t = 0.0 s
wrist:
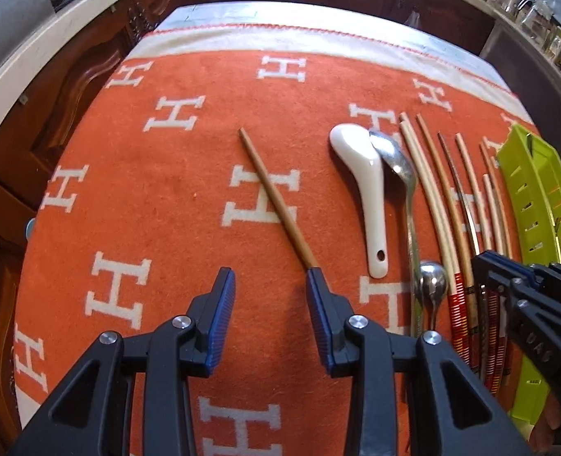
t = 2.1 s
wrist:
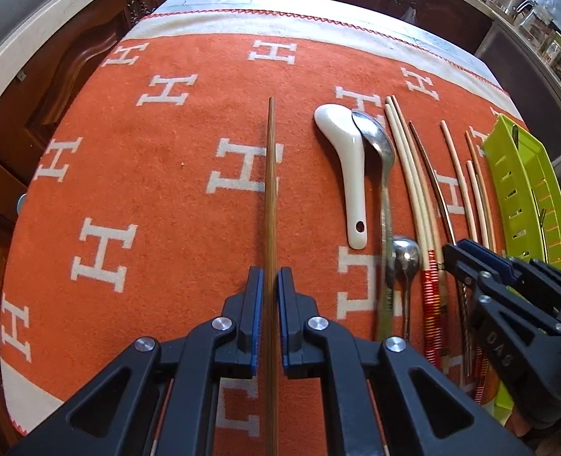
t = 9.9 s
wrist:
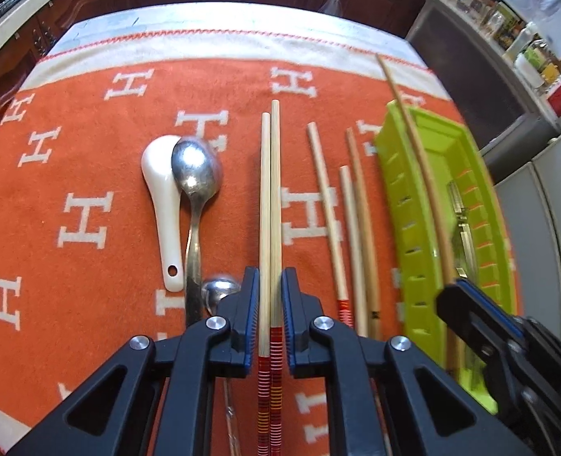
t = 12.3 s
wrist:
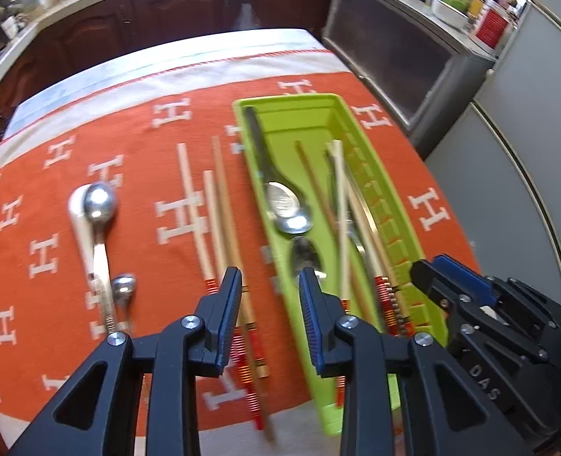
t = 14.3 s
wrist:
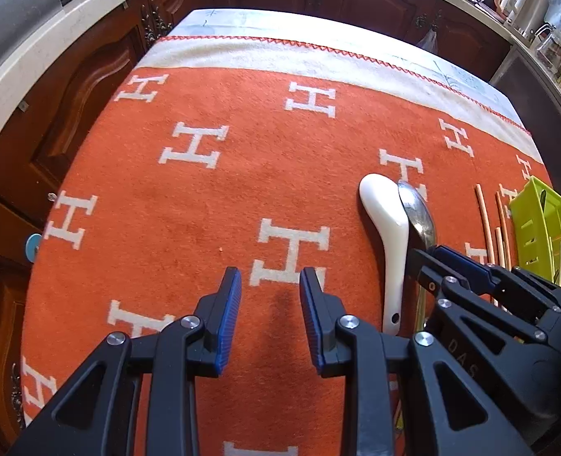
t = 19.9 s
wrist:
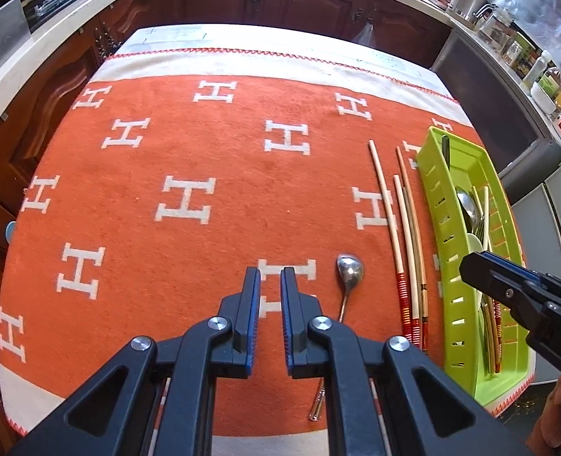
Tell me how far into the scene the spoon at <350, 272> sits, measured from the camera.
Around 20 centimetres.
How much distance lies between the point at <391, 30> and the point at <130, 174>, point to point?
Around 102 centimetres.
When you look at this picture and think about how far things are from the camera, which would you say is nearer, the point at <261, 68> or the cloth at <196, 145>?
The cloth at <196, 145>.
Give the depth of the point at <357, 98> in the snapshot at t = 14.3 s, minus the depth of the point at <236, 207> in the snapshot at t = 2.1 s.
7 centimetres.
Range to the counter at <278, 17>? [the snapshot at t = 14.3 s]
Around 29 centimetres.
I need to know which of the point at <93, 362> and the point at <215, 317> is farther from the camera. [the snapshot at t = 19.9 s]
The point at <93, 362>.
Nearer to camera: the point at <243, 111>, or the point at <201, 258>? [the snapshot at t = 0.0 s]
The point at <201, 258>.
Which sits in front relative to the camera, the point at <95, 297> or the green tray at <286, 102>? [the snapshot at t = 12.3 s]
The point at <95, 297>.
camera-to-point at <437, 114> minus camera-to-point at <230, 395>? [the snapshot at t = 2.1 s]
Around 9 centimetres.
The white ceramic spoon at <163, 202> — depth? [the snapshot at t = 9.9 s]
Around 15 centimetres.
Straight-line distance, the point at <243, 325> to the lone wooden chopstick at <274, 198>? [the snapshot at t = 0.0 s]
Around 8 centimetres.
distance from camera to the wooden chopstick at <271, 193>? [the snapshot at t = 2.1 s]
Around 15 centimetres.
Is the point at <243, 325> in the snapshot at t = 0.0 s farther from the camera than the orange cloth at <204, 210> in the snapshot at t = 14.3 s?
No.
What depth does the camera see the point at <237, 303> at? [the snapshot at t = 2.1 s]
Around 10 centimetres.
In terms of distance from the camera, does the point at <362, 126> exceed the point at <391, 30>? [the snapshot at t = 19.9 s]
No.
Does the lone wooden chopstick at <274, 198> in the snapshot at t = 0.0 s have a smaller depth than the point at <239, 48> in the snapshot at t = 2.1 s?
Yes.
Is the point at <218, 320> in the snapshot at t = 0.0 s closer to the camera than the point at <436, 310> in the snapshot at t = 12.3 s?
Yes.
